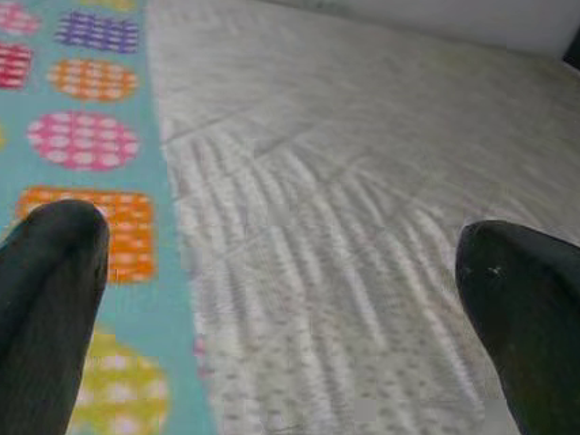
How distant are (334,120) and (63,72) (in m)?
0.410

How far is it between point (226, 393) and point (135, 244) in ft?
0.588

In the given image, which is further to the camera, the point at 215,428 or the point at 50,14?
the point at 50,14

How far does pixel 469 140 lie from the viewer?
37.90 inches

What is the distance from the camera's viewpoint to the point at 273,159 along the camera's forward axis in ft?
2.375

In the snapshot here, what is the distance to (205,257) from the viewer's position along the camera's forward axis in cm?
54.2

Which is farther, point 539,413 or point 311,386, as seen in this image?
point 311,386

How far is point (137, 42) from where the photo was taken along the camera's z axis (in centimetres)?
88.6

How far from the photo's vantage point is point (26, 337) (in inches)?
2.55

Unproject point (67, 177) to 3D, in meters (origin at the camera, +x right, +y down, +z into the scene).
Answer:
(-0.239, -0.043, 0.575)

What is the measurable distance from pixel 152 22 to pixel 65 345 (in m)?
0.992

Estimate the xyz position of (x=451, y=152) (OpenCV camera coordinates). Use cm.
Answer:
(25.9, -10.5, 90.6)

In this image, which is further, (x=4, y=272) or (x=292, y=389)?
(x=292, y=389)

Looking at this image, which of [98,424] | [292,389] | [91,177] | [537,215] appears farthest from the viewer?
[537,215]

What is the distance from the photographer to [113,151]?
63.3 centimetres

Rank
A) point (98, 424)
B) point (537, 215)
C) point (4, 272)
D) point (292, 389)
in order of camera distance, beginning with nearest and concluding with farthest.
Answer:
point (4, 272), point (98, 424), point (292, 389), point (537, 215)

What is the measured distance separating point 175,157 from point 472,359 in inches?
15.56

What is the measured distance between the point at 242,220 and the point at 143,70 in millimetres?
353

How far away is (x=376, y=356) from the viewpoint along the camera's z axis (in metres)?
0.506

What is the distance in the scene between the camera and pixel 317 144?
793 millimetres

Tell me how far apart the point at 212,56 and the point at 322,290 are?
54.2 centimetres

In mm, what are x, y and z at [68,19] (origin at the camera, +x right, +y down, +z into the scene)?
(-363, -325, 871)

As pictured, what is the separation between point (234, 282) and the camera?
1.728 feet
